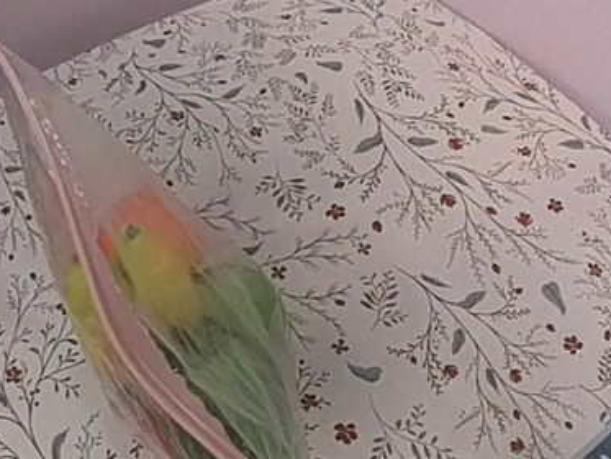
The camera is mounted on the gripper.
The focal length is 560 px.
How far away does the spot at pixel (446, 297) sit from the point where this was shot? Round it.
45 cm.
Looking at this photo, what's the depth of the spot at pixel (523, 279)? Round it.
45 cm.
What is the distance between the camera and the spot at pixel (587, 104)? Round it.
58 cm.
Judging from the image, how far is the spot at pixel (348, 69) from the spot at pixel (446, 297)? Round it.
30 cm.
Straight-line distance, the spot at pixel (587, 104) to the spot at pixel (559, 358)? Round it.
32 cm.
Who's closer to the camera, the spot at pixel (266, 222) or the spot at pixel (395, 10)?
The spot at pixel (266, 222).
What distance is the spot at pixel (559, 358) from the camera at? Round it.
41 cm.
